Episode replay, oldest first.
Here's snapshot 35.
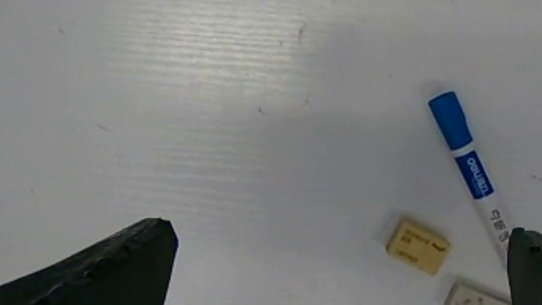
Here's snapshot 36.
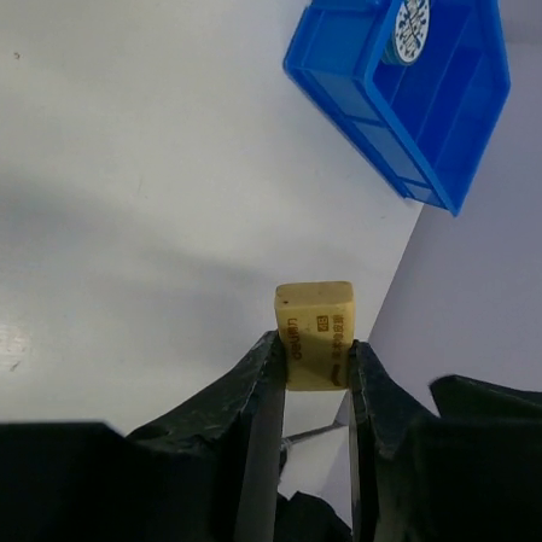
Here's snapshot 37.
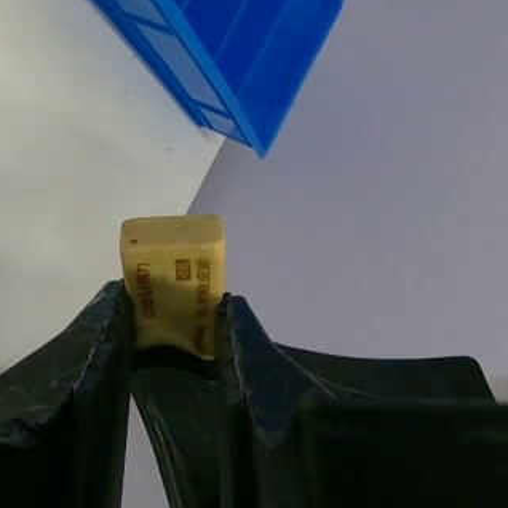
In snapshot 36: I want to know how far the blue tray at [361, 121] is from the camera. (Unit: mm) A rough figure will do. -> 436
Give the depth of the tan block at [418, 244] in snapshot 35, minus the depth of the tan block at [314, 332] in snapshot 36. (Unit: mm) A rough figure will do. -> 227
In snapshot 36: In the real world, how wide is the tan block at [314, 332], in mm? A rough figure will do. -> 21
